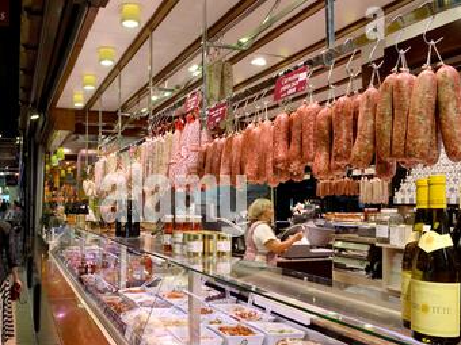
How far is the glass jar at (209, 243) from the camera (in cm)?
263.5
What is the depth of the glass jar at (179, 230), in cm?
332.8
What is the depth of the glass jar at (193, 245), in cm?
260.7
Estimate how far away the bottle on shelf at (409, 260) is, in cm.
120.9
